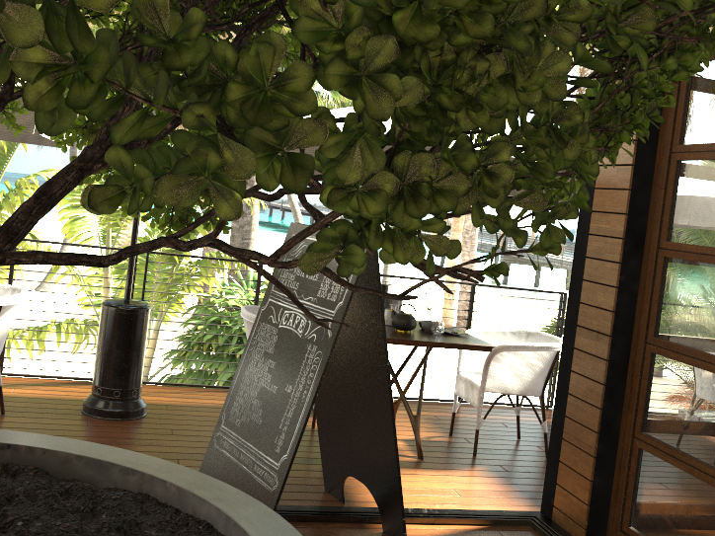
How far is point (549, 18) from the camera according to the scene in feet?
1.79

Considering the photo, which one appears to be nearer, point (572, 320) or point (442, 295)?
point (572, 320)

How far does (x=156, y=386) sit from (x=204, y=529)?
4802 millimetres

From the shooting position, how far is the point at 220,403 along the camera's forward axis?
6260 millimetres

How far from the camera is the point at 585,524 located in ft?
14.0

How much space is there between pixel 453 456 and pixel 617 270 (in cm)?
198

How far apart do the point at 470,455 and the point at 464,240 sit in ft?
61.6

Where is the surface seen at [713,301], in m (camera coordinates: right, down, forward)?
(1.51, 0.14, 3.72)

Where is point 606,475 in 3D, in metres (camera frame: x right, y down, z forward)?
(1.20, 1.00, 4.27)

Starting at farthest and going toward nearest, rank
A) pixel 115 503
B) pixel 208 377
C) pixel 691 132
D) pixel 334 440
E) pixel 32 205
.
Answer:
pixel 208 377
pixel 334 440
pixel 691 132
pixel 115 503
pixel 32 205

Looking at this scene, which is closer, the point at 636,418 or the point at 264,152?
the point at 264,152

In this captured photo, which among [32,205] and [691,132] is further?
[691,132]

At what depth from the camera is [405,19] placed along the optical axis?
1.47ft

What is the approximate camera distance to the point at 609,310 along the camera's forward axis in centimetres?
423

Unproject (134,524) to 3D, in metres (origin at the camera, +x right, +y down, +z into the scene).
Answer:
(-0.46, 0.53, 1.84)

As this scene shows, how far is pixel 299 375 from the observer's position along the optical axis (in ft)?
12.6

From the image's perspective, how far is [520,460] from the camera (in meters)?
5.73

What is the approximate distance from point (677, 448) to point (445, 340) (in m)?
1.84

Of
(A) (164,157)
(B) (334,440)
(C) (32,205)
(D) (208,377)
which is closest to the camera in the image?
(A) (164,157)

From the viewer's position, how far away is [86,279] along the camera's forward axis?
42.7 feet

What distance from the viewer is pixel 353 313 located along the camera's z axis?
4.03m

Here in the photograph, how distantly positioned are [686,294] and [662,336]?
9.9 inches

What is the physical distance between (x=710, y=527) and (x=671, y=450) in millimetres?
376
